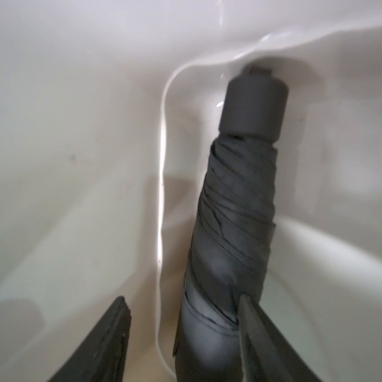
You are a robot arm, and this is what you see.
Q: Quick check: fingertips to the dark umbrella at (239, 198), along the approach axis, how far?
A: Around 1.8 cm
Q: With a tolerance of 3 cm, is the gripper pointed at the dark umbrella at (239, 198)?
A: No
